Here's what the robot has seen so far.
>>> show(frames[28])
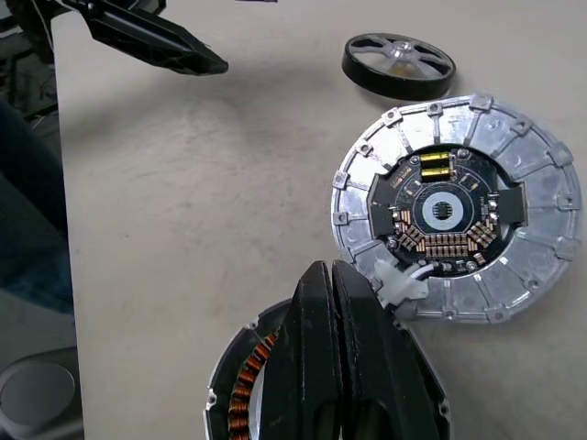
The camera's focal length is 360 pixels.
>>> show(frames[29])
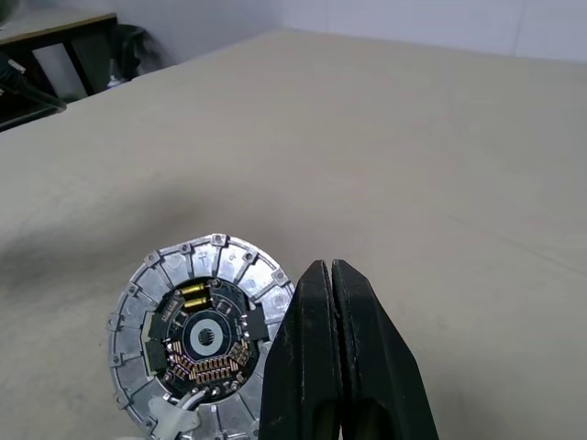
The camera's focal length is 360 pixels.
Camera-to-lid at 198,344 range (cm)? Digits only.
16.0
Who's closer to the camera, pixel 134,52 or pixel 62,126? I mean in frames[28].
pixel 134,52
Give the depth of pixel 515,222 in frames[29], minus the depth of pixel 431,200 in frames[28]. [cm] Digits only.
11.3
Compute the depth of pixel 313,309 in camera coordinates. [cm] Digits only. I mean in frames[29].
7.5
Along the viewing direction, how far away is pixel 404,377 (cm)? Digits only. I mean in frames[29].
6.4
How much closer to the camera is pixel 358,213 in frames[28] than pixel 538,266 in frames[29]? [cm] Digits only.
7.3
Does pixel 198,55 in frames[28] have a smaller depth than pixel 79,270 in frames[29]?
Yes.
